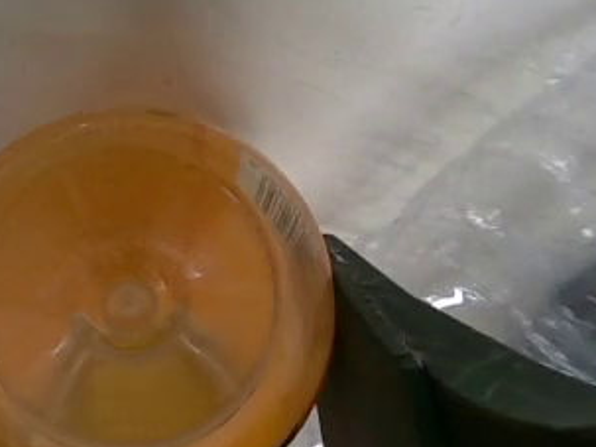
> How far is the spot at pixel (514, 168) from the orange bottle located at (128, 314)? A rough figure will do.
11 cm
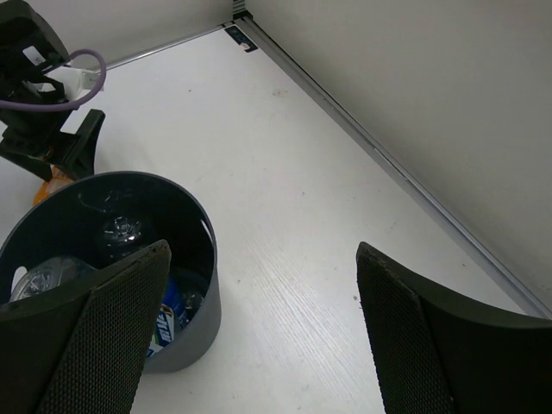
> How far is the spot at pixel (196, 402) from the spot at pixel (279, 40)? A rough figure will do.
78 cm
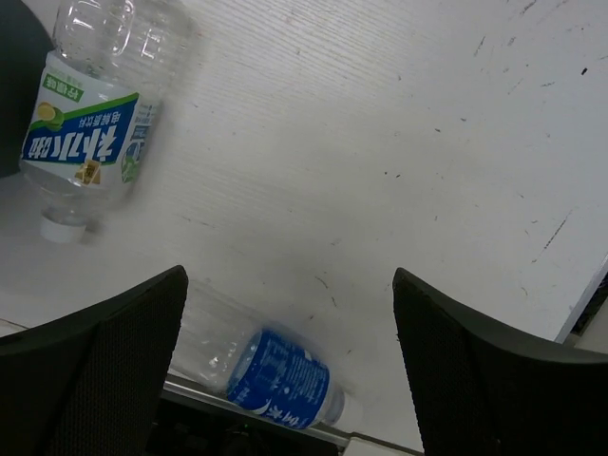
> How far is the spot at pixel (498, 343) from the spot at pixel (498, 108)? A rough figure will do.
28 cm
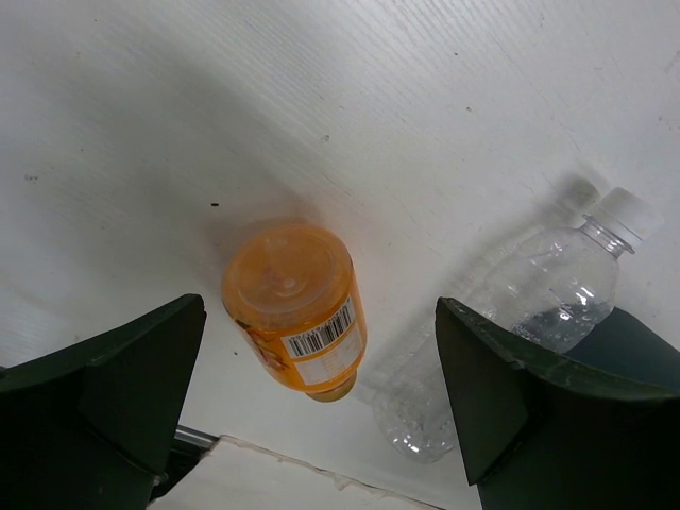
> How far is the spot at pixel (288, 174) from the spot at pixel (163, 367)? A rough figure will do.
13 cm
